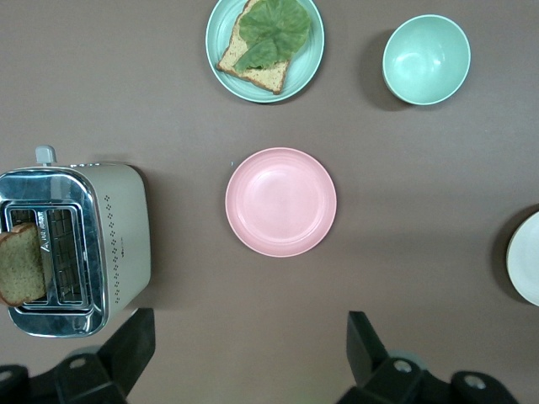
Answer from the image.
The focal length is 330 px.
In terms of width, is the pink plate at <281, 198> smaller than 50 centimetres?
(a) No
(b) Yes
(b)
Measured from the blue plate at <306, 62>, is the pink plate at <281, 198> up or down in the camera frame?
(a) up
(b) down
(b)
